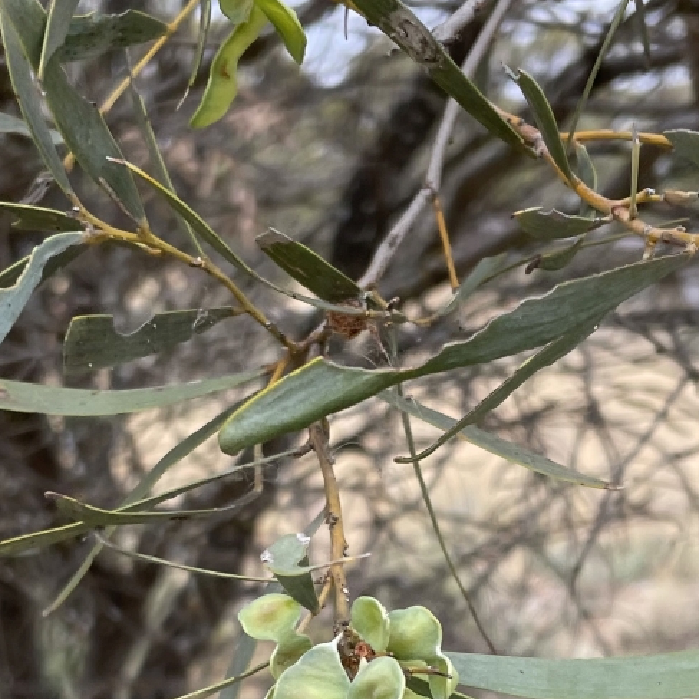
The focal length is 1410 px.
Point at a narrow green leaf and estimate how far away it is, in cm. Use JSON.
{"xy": [465, 353], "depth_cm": 22.7}
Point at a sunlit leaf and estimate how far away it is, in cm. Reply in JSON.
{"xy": [626, 675], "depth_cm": 23.8}
